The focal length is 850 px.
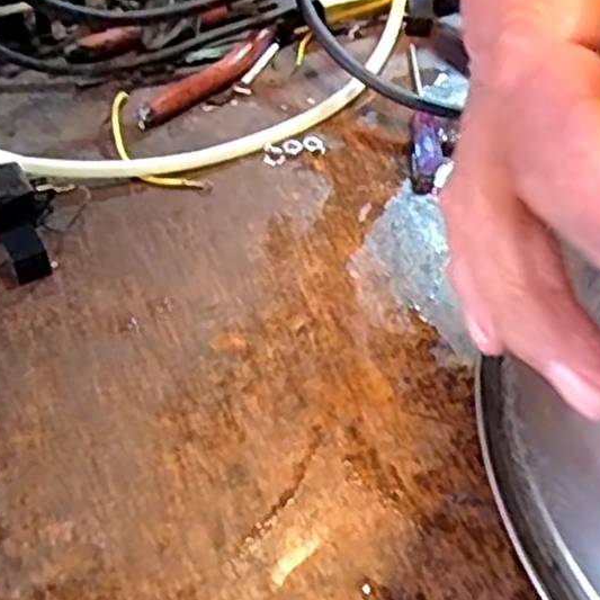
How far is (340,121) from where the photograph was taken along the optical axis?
464 millimetres

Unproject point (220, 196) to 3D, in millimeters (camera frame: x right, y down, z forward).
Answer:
(-40, -51, 416)

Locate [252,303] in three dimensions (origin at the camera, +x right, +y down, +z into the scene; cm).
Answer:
(-2.1, 0.1, 36.8)

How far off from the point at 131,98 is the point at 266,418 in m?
0.221

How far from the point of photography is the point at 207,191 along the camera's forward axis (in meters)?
0.418

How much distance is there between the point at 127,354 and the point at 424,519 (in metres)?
0.133

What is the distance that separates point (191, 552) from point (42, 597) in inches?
1.96

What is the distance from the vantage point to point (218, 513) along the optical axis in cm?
30.2

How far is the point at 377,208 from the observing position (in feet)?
1.362

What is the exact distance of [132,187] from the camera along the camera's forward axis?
413 mm

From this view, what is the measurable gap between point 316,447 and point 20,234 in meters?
0.166

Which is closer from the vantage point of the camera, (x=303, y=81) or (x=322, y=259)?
(x=322, y=259)

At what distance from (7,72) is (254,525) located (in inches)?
12.40

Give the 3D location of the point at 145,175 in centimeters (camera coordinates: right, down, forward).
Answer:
(-7.7, -6.2, 41.8)

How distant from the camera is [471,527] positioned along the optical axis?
304 millimetres

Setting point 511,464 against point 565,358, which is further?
point 511,464

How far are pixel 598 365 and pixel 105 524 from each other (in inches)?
7.46

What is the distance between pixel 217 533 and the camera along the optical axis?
29.7cm

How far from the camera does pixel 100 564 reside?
0.945 feet

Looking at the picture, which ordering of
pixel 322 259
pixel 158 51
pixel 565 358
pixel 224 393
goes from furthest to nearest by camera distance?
pixel 158 51, pixel 322 259, pixel 224 393, pixel 565 358

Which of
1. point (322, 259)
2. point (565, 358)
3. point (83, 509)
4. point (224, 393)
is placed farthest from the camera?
point (322, 259)

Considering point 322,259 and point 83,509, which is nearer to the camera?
point 83,509

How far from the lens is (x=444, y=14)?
54.2 cm
